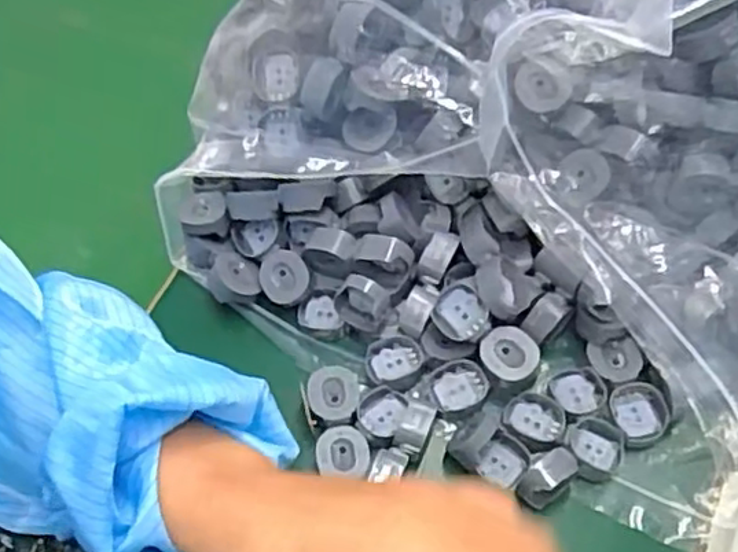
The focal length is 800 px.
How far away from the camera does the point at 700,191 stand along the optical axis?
0.388m

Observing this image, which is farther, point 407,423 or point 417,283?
point 417,283

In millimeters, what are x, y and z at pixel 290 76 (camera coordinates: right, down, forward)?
(-42, -102, 433)

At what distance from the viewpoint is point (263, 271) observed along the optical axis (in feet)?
1.366

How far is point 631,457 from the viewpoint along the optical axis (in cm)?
38.2

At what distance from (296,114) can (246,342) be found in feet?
0.396

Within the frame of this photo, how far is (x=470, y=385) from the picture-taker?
0.395 meters

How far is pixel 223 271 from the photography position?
16.51 inches

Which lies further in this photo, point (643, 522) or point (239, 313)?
point (239, 313)

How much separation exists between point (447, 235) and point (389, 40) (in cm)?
9.5

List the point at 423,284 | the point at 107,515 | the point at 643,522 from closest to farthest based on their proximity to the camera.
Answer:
the point at 107,515
the point at 643,522
the point at 423,284

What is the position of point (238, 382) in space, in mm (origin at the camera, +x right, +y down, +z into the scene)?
(-56, 46, 337)

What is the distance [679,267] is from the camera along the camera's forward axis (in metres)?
0.365

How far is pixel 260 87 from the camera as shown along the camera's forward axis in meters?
0.428

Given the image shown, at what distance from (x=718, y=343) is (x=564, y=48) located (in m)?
0.153

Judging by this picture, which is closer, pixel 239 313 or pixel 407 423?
pixel 407 423

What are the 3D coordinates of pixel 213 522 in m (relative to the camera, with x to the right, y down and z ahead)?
(-0.058, 0.092, 0.285)

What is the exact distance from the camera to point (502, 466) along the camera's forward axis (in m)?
0.371

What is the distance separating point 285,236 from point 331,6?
113mm

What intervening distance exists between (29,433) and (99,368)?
41 millimetres

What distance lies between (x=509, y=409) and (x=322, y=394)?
0.297ft

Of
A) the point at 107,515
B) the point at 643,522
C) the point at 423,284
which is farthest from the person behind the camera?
the point at 423,284

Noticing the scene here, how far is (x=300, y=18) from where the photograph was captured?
1.367 ft
